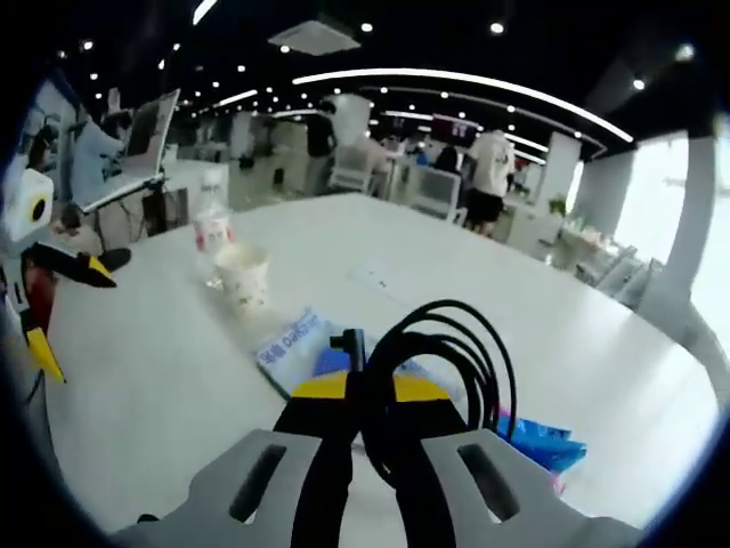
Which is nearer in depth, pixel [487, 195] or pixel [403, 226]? Pixel [403, 226]
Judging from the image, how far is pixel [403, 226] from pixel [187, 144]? Approx. 444 cm
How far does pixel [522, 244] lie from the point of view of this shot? Approx. 246 cm
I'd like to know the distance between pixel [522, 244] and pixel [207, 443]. Approx. 308 cm
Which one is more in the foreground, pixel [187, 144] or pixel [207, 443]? Pixel [207, 443]
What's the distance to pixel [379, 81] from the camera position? Approx. 343 cm
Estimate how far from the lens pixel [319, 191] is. Approx. 327 cm
